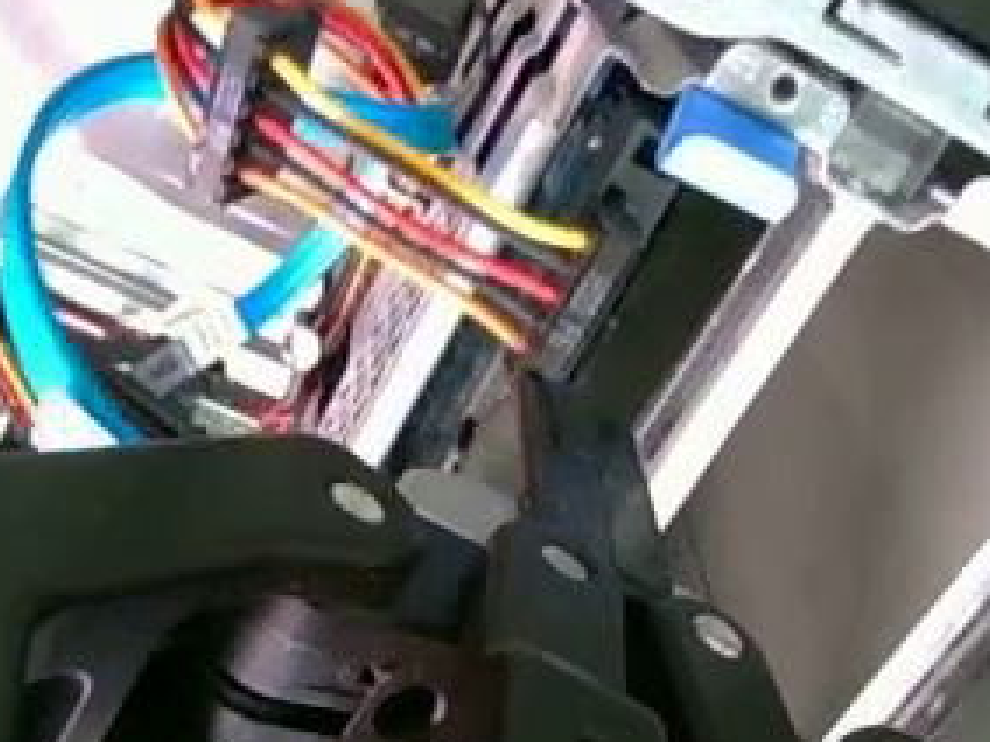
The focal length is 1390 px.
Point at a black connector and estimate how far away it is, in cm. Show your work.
Pixel: (260, 33)
Edge pixels: (219, 209), (279, 8)
Apparent span = sqrt((279 - 219)**2 + (209 - 8)**2) = 210 px
True span ~ 2.5 cm
Depth = focal length * true span / apparent span = 1390 * 2.5 / 210 = 16.5 cm
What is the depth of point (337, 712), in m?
0.112
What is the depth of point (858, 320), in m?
0.292
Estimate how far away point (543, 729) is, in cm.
9.2
